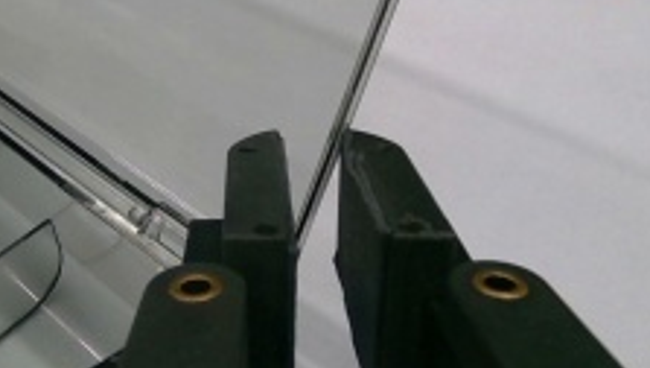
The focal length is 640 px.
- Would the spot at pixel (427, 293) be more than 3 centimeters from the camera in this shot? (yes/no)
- Yes
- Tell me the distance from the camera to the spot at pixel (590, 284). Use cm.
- Roughly 17.6 centimeters
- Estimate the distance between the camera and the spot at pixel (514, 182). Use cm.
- Roughly 19.9 centimeters
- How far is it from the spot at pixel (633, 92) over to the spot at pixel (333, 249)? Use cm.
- Roughly 13.1 centimeters
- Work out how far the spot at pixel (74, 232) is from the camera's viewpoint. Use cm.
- Roughly 15.3 centimeters
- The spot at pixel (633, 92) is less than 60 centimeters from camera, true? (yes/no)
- Yes
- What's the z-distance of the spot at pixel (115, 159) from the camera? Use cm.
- Roughly 11.9 centimeters
